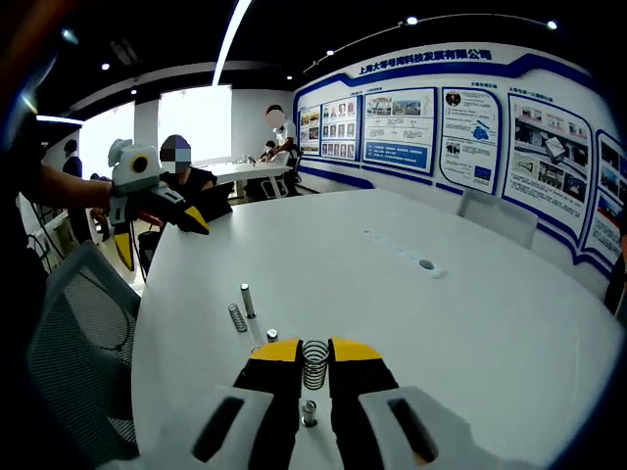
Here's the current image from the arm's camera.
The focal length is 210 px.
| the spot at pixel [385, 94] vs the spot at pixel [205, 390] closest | spot at pixel [205, 390] |
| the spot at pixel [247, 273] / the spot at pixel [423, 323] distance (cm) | 33.2 |
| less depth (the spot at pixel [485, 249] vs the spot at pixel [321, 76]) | spot at pixel [485, 249] |
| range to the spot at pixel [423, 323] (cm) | 27.5 |
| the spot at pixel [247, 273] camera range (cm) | 39.0 |
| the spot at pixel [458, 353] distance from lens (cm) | 21.1 |
